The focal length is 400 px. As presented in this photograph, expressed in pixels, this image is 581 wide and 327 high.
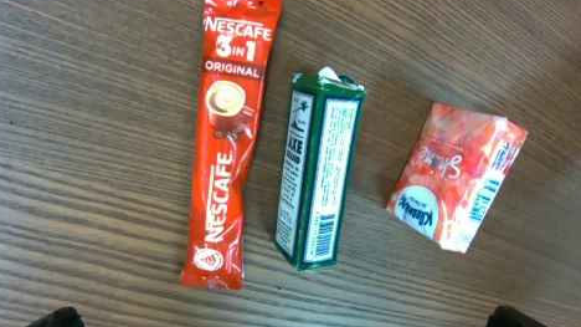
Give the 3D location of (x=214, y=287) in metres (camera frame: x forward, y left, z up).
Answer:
(0.232, 0.045, -0.073)

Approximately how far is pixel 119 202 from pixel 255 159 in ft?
0.235

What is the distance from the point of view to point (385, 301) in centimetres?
28.5

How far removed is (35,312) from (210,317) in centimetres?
9.2

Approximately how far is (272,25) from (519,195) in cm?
23.3

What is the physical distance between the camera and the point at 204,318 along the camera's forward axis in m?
0.235

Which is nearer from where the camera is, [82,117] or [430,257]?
[82,117]

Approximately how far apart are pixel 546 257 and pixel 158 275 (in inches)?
12.52

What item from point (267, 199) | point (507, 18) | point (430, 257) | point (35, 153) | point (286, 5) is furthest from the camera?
point (430, 257)

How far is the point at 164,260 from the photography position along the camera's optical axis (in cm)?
21.6

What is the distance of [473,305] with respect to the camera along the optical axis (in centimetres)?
32.3

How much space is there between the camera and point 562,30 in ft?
0.890

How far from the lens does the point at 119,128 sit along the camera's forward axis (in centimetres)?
18.9

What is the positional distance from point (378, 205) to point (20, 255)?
0.650 ft

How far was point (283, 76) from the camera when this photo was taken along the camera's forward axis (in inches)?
8.27

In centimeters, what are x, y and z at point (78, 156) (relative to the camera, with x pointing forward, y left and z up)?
(18.6, 9.8, 0.3)

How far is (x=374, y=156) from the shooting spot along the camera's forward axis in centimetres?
24.5

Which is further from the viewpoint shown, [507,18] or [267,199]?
[507,18]

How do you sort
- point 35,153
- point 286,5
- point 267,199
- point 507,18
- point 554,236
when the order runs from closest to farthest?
point 35,153 → point 286,5 → point 267,199 → point 507,18 → point 554,236

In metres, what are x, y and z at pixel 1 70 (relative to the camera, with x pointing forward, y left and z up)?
(0.166, 0.119, 0.038)

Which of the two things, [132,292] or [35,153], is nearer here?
[35,153]

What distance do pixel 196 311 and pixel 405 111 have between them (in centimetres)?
17.1

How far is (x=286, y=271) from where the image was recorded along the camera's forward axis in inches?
9.69
